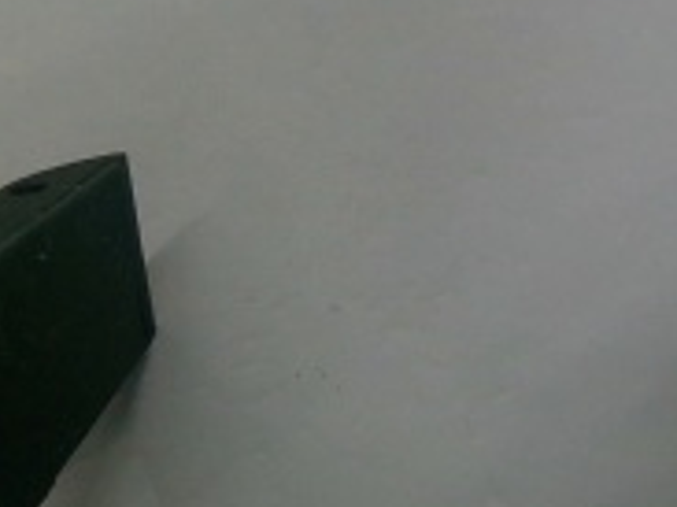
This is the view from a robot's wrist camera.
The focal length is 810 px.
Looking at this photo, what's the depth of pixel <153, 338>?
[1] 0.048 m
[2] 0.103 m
2
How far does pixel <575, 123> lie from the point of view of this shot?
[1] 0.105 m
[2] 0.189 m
1
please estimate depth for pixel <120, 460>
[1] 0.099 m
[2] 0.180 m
1
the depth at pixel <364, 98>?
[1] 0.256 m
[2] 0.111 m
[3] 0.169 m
2
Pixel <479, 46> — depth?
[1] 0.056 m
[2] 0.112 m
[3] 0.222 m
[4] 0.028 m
2
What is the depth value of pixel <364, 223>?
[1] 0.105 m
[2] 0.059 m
1
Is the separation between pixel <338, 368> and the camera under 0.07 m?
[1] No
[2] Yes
1
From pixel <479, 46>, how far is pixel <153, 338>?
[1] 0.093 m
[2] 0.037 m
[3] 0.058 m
3
